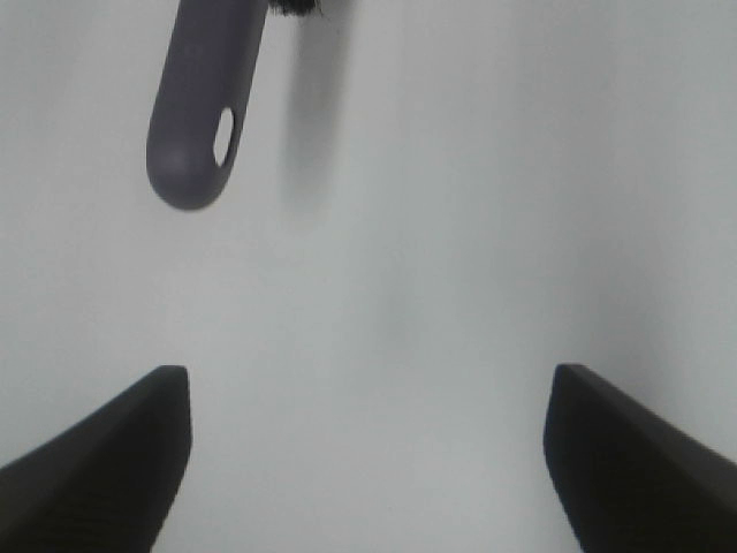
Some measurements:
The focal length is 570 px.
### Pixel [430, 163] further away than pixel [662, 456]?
Yes

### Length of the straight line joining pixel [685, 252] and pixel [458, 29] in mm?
About 190 mm

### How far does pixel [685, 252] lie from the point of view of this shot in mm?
About 348 mm

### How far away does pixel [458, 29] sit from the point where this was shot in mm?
About 346 mm

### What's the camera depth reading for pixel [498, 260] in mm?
About 341 mm

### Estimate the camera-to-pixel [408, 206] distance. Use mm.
About 340 mm

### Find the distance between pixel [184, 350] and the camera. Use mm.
About 328 mm

